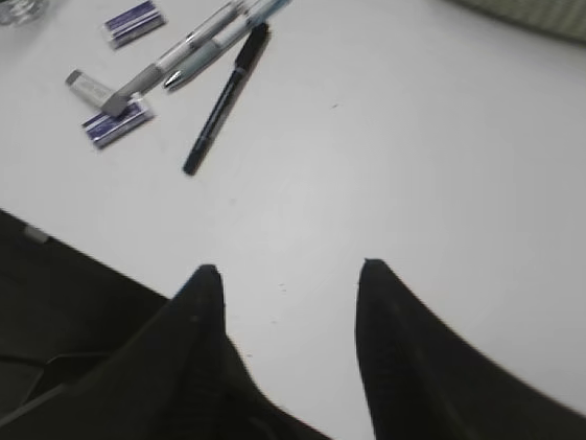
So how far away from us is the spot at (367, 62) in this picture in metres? 0.37 m
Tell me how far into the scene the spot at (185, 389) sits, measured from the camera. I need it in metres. 0.08 m
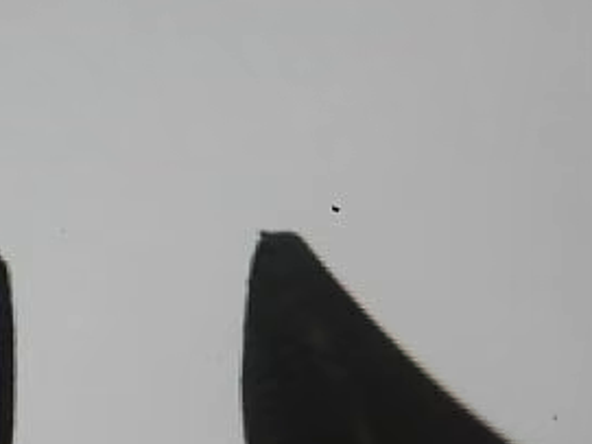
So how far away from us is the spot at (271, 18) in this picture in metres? 0.43 m
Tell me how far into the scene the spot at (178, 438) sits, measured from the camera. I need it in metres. 0.34 m
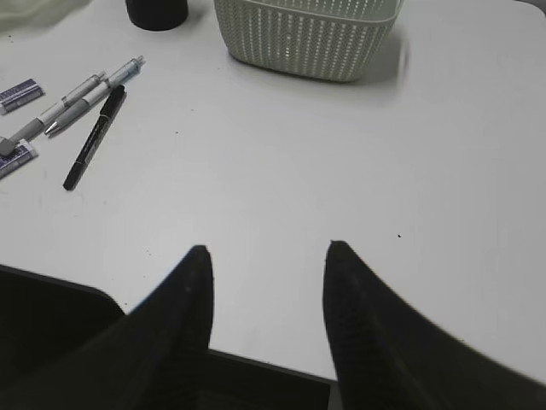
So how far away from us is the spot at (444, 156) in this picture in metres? 0.43 m
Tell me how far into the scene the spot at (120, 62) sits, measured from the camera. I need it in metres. 0.49 m
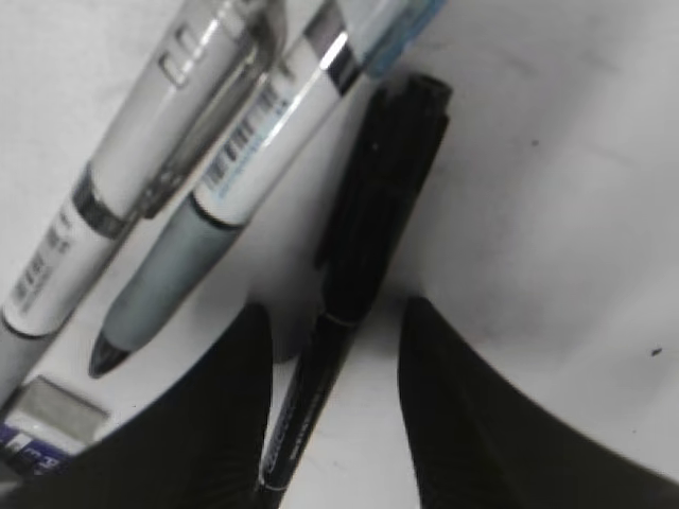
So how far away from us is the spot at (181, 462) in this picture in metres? 0.06 m
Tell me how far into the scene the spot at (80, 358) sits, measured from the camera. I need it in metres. 0.12 m
